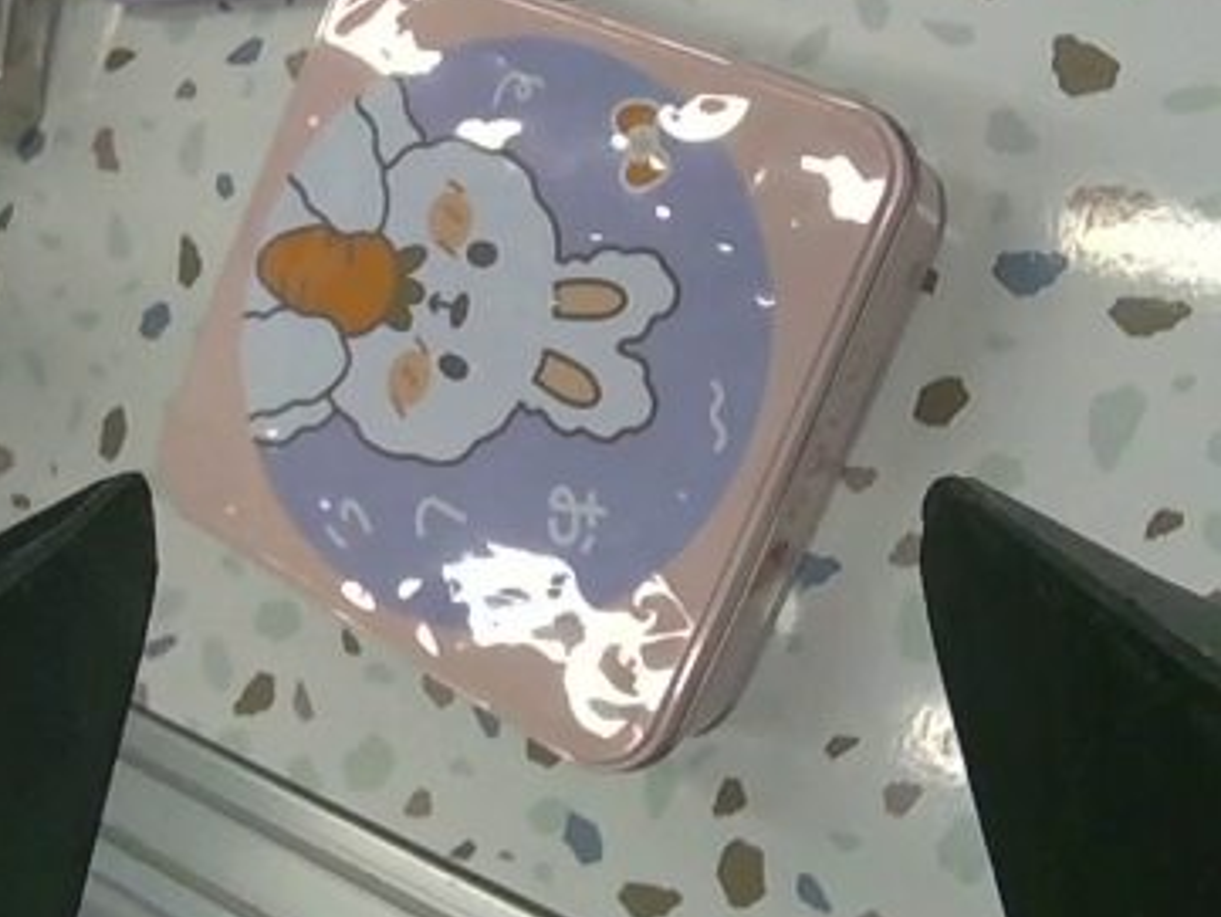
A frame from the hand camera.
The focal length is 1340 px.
- Looking at the square tin seen at [569, 289], how wide is it?
- roughly 7.4 inches
